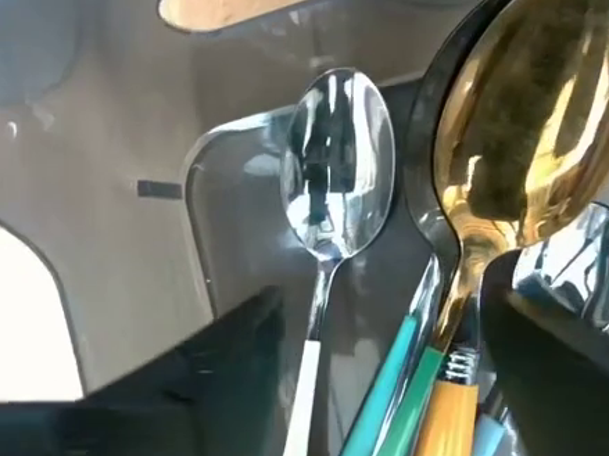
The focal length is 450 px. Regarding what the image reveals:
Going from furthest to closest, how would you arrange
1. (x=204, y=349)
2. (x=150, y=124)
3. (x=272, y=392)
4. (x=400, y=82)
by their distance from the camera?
(x=150, y=124) > (x=400, y=82) > (x=272, y=392) > (x=204, y=349)

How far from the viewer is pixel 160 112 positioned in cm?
16.4

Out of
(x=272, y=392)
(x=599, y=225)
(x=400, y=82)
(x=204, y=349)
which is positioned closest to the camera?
(x=204, y=349)

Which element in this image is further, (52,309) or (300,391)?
(52,309)

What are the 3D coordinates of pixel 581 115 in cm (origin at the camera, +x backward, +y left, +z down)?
(-9.5, -6.2, -2.5)

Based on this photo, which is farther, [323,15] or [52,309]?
[52,309]

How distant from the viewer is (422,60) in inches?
5.60

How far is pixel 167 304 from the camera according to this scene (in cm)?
16.4

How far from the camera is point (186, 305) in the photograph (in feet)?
0.53

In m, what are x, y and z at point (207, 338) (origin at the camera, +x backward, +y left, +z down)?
(-0.079, 0.016, 0.019)

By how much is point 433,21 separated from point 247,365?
0.12 meters

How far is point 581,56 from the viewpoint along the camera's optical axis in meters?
0.09

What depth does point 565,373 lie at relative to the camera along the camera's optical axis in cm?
6.9

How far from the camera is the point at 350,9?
14.8 cm

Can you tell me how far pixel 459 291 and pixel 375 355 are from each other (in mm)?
42

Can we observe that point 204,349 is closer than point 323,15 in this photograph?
Yes

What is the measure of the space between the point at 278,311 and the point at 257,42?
10.1 cm

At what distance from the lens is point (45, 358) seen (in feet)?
0.58

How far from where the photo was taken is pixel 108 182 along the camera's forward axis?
16.9cm

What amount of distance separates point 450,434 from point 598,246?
68mm

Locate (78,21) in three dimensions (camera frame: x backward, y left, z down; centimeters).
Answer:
(-17.1, 8.1, -7.4)

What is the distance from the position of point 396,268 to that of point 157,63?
10.9cm

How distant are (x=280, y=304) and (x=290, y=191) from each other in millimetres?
47
